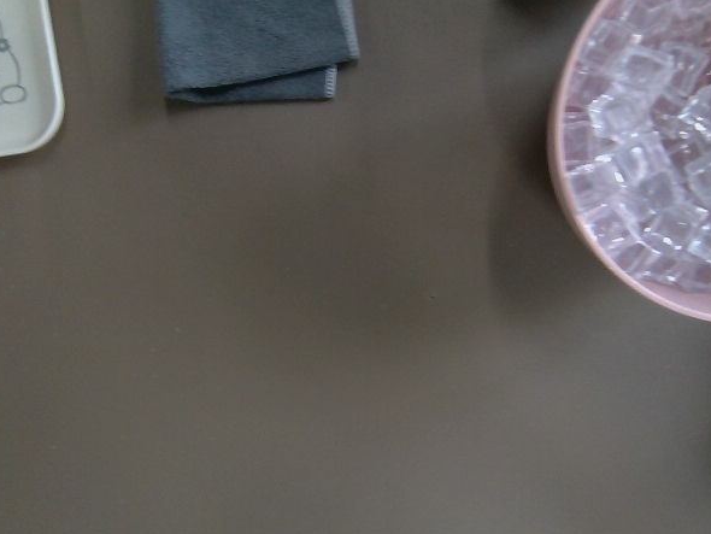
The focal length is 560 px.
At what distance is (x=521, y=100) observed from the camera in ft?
1.200

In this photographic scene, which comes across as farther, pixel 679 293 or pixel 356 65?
pixel 356 65

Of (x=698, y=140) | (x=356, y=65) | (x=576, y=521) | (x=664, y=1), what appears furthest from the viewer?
(x=576, y=521)

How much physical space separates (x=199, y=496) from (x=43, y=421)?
4.88 inches

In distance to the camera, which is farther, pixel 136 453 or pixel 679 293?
pixel 136 453

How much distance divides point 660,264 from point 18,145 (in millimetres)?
417

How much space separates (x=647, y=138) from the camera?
0.319 meters

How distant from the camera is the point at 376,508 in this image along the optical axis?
39.8cm

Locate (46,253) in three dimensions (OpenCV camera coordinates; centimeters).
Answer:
(-21.5, -0.9, 38.7)

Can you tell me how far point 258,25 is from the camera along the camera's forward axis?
1.184 feet

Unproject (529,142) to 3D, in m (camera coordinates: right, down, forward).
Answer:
(0.115, -0.082, 0.368)

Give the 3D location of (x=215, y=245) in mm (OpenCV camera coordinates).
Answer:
(-97, -15, 383)

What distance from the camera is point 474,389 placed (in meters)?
0.387

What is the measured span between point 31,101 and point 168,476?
27.8 centimetres

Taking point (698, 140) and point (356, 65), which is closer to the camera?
point (698, 140)

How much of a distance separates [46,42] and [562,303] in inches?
15.39

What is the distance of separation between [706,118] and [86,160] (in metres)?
0.391

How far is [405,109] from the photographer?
1.211 feet

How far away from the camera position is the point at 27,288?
39.0 centimetres

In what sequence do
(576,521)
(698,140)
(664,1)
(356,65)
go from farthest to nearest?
1. (576,521)
2. (356,65)
3. (698,140)
4. (664,1)

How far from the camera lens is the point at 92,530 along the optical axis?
15.99 inches

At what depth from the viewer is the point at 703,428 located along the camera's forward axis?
1.268 ft

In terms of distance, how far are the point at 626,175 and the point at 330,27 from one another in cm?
20.3
